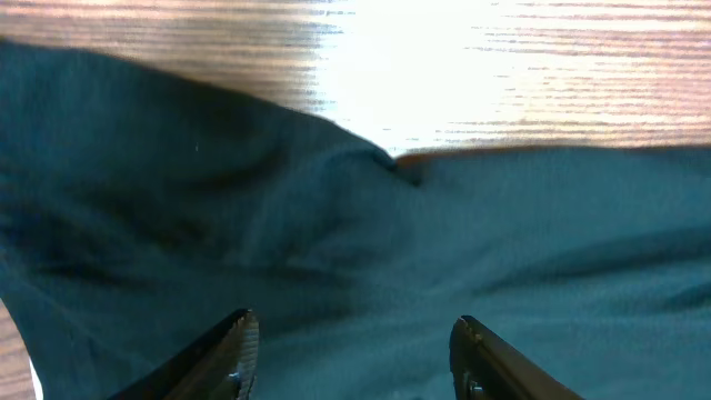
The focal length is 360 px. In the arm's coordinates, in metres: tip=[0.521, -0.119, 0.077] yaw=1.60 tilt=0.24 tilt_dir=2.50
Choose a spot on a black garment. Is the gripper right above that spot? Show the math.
Black garment: at (198, 205)
Going straight down, the gripper lands at: (330, 227)
Offset right in the picture ≈ -0.059 m
Offset up in the picture ≈ 0.013 m
Picture right, in the arm's axes = (cos(yaw), sin(yaw)) = (cos(1.60), sin(1.60)) = (-0.029, 1.000)
Picture up, in the arm's axes = (-sin(yaw), cos(yaw)) = (-1.000, -0.029)
Move = offset right × picture right + offset up × picture up = -0.059 × (-0.029, 1.000) + 0.013 × (-1.000, -0.029) = (-0.011, -0.059) m
New position = tip + move = (0.521, -0.119) + (-0.011, -0.059) = (0.510, -0.178) m
Distance to move = √((-0.011)² + (-0.059)²) = 0.060 m
Lined up (within 0.02 m)? 0.060 ≥ 0.02, so no
